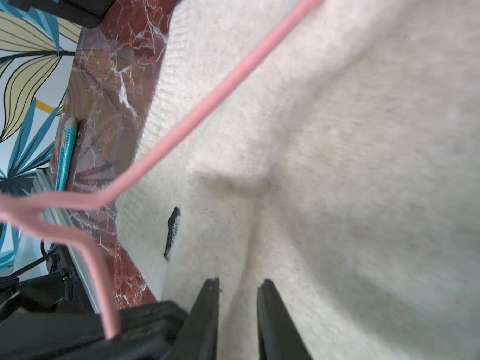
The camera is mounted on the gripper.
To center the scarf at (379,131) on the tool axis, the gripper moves 65 millimeters to the right and 49 millimeters up.
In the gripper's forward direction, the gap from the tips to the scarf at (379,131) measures 40 millimeters.
